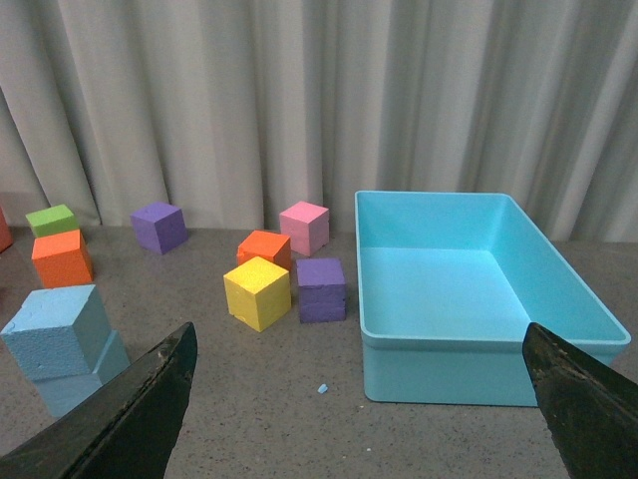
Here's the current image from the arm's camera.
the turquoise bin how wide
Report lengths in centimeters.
28

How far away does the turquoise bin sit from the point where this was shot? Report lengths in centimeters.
61

